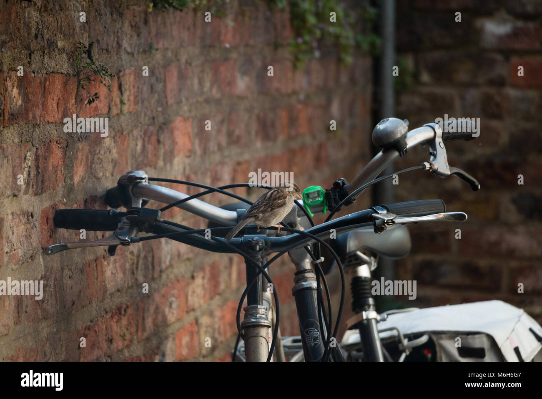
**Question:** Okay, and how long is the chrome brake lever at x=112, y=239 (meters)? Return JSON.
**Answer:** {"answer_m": 0.15}

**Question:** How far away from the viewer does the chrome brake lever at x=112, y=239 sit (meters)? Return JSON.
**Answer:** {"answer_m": 1.38}

